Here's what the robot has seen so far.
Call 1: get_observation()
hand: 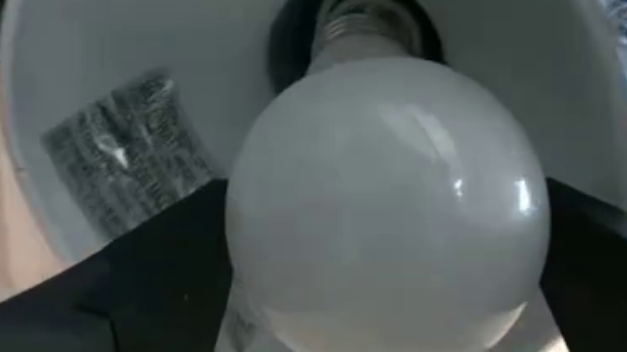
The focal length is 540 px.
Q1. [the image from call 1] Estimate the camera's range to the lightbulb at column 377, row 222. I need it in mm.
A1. 79 millimeters

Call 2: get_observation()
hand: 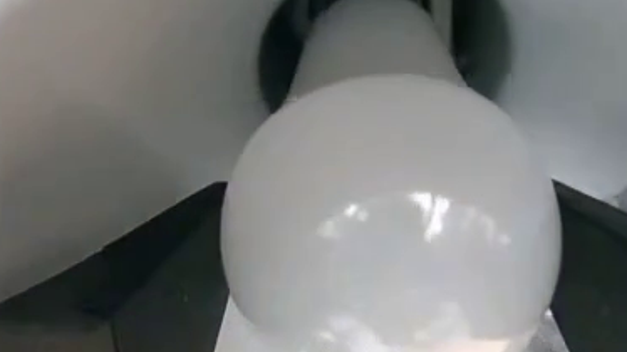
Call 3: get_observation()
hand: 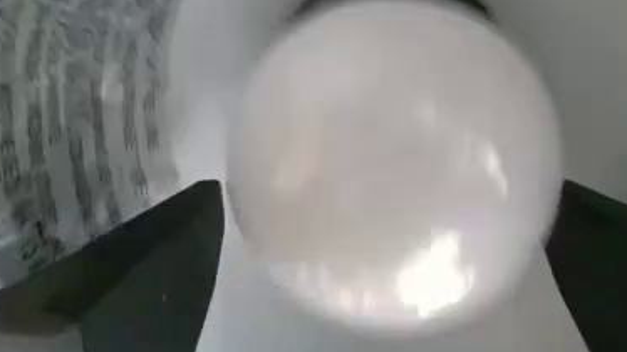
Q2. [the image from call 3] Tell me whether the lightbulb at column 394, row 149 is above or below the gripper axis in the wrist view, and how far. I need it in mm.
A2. 20 millimeters up

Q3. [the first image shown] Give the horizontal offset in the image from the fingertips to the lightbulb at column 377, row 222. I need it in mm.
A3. 4 millimeters left

